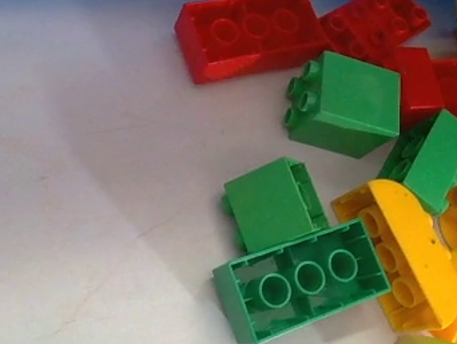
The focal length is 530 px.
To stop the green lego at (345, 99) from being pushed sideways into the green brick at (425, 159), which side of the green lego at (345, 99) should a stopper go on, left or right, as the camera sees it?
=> right
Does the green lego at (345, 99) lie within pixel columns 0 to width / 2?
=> no
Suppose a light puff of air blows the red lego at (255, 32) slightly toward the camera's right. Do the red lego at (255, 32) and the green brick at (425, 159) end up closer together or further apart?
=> closer together
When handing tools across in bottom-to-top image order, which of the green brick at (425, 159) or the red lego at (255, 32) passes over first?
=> the green brick
